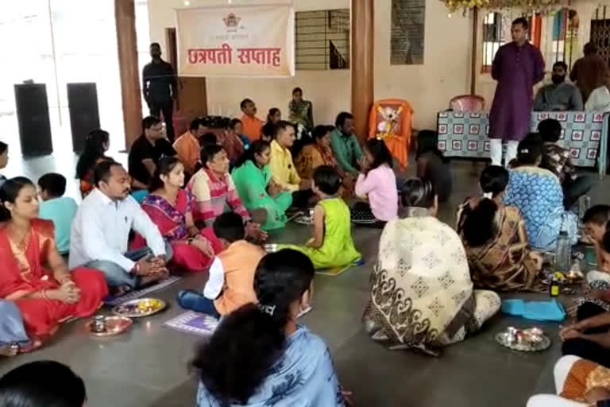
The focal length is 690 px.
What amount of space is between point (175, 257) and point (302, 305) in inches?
102

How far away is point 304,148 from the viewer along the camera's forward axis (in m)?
6.81

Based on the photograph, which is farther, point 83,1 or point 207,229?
point 83,1

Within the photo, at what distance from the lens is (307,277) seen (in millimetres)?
2111

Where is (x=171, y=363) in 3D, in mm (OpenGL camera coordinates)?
(-630, -754, -3262)

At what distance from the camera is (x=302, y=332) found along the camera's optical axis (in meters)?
2.07

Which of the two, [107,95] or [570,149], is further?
[107,95]

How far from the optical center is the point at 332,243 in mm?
4508

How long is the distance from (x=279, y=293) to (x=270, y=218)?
3.62 meters

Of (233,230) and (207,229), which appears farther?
(207,229)

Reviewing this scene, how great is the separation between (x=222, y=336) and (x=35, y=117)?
364 inches

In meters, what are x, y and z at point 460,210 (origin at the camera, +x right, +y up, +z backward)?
(0.89, -0.04, -3.98)

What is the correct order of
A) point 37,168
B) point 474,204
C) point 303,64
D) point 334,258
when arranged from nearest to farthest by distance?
point 474,204 < point 334,258 < point 37,168 < point 303,64

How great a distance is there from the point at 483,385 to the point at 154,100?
7.59 metres

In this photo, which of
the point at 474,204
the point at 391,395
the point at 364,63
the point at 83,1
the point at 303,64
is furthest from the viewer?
the point at 83,1

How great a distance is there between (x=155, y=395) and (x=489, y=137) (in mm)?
5115

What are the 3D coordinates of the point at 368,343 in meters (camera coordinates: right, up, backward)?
(0.32, -0.70, -3.45)

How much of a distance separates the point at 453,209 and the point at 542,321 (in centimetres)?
266

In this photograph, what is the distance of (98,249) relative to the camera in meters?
4.03

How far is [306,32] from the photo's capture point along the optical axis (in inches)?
435

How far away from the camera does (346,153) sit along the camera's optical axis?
7.13 metres

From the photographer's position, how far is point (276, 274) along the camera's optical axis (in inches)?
81.7

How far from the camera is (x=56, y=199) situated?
4.78m
